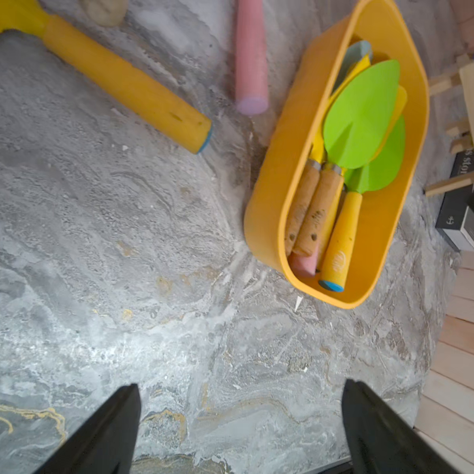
How do I get my jaws over to the yellow-orange plastic storage box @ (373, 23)? Need all three directions. I need it in inches. -> 4.6 in right, 5.7 in up, 9.0 in forward
